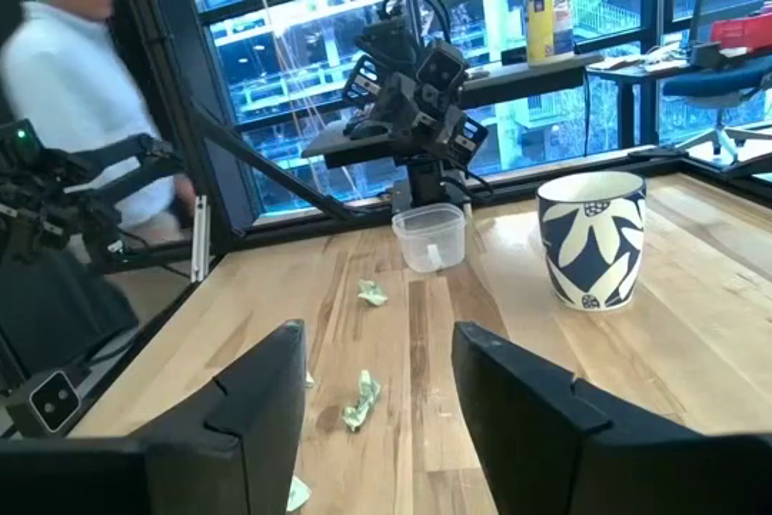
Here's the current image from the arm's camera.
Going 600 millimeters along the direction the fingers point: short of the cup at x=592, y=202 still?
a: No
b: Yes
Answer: a
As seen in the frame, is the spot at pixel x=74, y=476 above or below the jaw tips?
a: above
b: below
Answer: b
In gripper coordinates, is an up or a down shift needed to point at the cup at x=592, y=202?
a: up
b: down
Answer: b
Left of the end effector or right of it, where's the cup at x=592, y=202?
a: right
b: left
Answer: a
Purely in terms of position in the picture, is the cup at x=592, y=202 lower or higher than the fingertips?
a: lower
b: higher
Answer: b
